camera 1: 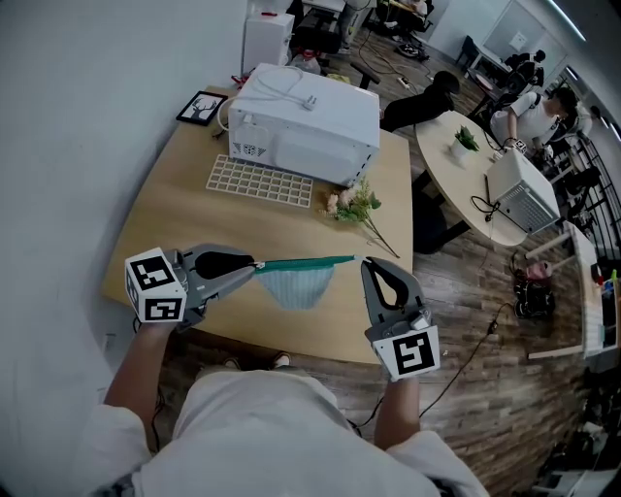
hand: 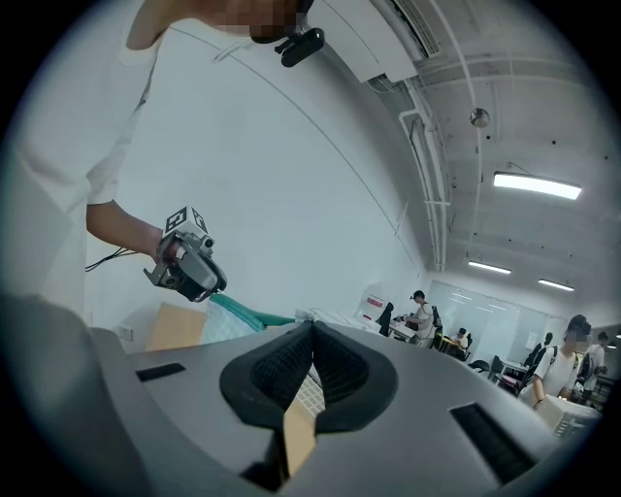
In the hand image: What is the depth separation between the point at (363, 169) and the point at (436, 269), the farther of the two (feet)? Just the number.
8.9
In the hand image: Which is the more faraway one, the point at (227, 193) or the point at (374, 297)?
point at (374, 297)
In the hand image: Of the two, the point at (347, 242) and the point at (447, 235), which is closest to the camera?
point at (347, 242)
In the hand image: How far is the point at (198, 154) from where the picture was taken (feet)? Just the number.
1.8
